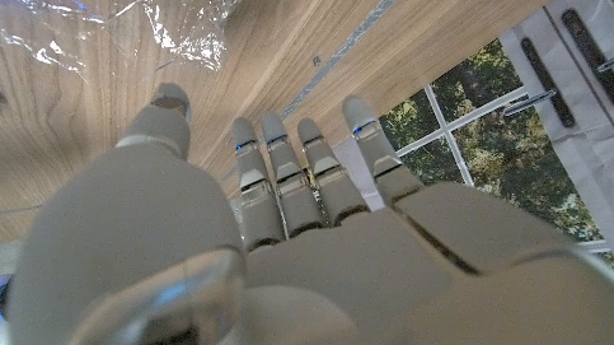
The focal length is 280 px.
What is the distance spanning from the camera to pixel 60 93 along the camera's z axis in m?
0.225

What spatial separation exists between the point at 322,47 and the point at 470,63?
29.4 centimetres

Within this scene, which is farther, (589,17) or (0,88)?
(589,17)

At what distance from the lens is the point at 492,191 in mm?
475

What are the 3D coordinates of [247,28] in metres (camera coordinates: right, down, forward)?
(-0.054, -0.118, 0.242)

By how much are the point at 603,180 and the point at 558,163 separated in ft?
0.135

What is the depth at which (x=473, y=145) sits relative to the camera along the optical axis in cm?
48.9

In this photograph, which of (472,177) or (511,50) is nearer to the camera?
(511,50)

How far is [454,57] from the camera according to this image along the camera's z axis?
46.3cm

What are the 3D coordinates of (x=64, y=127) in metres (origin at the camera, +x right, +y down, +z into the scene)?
(-0.260, -0.043, 0.269)

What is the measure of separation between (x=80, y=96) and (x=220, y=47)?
0.455 ft

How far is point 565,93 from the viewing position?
40.1cm

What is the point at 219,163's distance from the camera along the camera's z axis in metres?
0.539

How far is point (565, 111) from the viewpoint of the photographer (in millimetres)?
403

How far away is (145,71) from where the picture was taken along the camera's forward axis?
0.792 feet

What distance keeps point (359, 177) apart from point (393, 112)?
153 mm

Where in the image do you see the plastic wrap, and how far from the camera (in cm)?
(20, 0), 14.7 cm

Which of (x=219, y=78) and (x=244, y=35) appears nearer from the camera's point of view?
(x=244, y=35)
